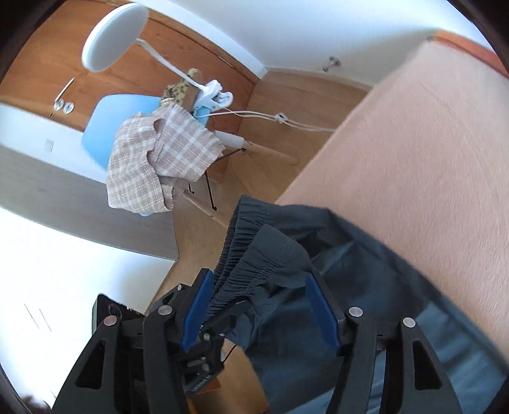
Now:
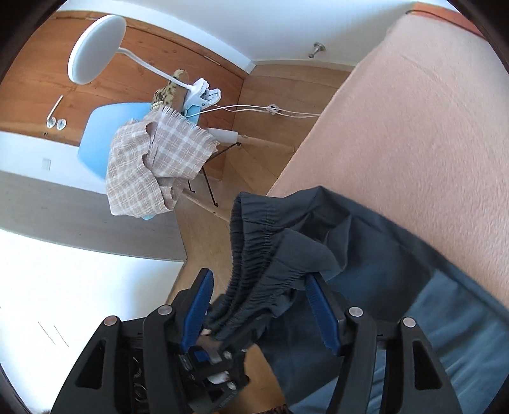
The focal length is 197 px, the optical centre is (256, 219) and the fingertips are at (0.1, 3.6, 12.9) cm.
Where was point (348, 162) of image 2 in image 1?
[356, 186]
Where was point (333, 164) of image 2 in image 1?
[341, 186]
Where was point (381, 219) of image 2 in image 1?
[382, 248]
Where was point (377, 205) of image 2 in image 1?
[380, 233]
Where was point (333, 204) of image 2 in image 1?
[338, 229]
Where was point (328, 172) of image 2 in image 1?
[335, 194]
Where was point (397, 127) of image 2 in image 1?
[408, 157]
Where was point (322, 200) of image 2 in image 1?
[327, 222]
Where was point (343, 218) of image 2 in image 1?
[345, 242]
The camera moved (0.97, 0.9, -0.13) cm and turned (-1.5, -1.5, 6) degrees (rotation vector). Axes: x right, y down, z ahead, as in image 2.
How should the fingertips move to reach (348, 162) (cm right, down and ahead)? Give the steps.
Match in image 1: (356, 186)
Lens distortion: noticeable, but triangulation still works here
With the camera's turn undone = (356, 186) rotated by (1.5, 1.5, -6) degrees = (359, 169)
Parallax in x = 359 - 348 = 11 px
Pixels from centre = 359 - 256 = 103 px
Depth = (focal length * move right - pixels from centre * move ahead) / parallax = (197 * 0.97 - 103 * (-0.13)) / 11 = (191.09 - (-13.39)) / 11 = 204.48 / 11 = 18.6 cm
Right of the camera: about 9.8 cm
Down from the camera: about -5.9 cm
From the fingertips = (right, down, depth) - fingertips = (9.8, -5.9, 18.6) - (0.1, 3.6, 12.9) = (9.7, -9.5, 5.7) cm
Would the fingertips close on that exact spot? no
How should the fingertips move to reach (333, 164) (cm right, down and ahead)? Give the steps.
Match in image 1: (341, 186)
Lens distortion: small
With the camera's turn undone = (341, 186) rotated by (1.5, 1.5, -6) degrees = (343, 171)
Parallax in x = 343 - 333 = 10 px
Pixels from centre = 343 - 256 = 87 px
Depth = (focal length * move right - pixels from centre * move ahead) / parallax = (197 * 0.97 - 87 * (-0.13)) / 10 = (191.09 - (-11.31)) / 10 = 202.4 / 10 = 20.2 cm
Right of the camera: about 8.6 cm
Down from the camera: about -6.1 cm
From the fingertips = (right, down, depth) - fingertips = (8.6, -6.1, 20.2) - (0.1, 3.6, 12.9) = (8.5, -9.7, 7.3) cm
Would the fingertips close on that exact spot? no
